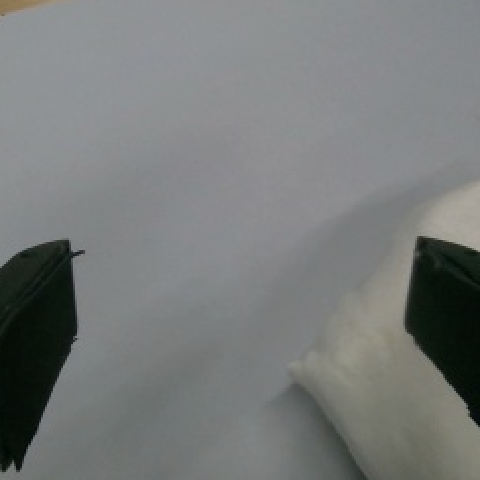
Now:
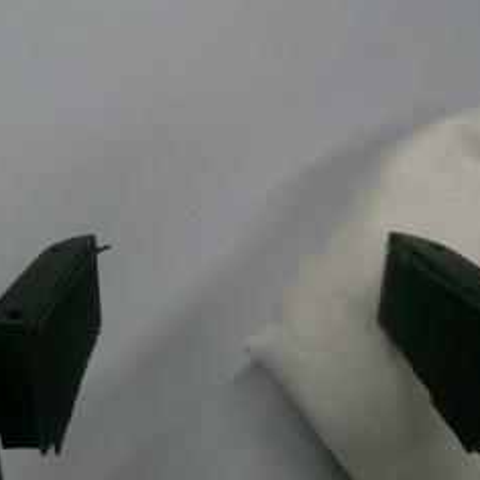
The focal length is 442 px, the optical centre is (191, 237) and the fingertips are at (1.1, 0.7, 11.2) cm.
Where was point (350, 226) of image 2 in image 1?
[390, 270]
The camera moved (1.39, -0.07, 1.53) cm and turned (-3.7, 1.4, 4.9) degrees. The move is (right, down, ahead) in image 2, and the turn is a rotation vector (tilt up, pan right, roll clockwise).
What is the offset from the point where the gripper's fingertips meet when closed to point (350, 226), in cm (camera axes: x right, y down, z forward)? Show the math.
In image 1: (390, 270)
Lens distortion: small
With the camera's turn undone = (390, 270) rotated by (3.7, -1.4, -4.9) degrees = (378, 225)
Parallax in x = 378 - 350 = 28 px
Pixels from centre = 378 - 191 = 187 px
Depth = (focal length * move right - pixels from centre * move ahead) / parallax = (442 * 1.39 - 187 * 1.53) / 28 = (614.38 - 286.11) / 28 = 328.27 / 28 = 11.7 cm
Right of the camera = (x - centre x) * depth / focal length = (350 - 191) * 11.7 / 442 = 4.2 cm
Down from the camera = (y - centre y) * depth / focal length = (226 - 237) * 11.7 / 442 = -0.3 cm
Offset = (right, down, depth) - fingertips = (4.2, -0.3, 11.7) - (1.1, 0.7, 11.2) = (3.1, -1.0, 0.5) cm
Between the fingers? maybe
